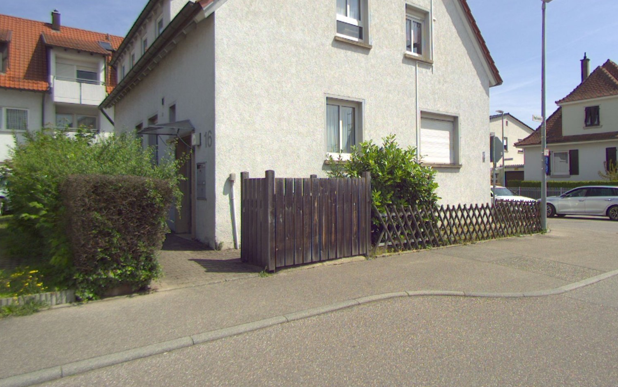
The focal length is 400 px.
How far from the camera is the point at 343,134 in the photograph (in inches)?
377

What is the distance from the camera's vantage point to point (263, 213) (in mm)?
6194

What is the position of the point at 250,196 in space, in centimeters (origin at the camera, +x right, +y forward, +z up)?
(-94, 654, -4)

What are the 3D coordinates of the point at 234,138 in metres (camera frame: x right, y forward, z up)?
(-1.43, 7.81, 1.02)

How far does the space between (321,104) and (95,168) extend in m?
5.01

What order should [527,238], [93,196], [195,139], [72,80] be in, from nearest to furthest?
[93,196], [195,139], [527,238], [72,80]

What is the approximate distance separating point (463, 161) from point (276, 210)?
7.82 m

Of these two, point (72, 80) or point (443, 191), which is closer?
point (443, 191)

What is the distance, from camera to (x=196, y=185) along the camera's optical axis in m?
8.17

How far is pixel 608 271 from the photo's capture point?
20.9 ft

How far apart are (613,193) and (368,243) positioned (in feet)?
46.2

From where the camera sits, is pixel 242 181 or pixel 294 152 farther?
pixel 294 152

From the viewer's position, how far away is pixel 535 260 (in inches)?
271

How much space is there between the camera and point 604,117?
2567 cm

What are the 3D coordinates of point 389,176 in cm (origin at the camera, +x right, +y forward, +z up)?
(160, 799, 33)

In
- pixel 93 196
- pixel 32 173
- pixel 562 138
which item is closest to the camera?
pixel 93 196

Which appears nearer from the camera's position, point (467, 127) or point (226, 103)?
point (226, 103)

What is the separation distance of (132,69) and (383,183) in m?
7.76

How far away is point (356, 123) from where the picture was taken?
9723mm

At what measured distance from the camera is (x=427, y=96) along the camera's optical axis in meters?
11.0

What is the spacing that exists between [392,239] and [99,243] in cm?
494

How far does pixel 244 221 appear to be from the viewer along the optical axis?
6.76 metres

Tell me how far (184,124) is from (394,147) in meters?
4.56
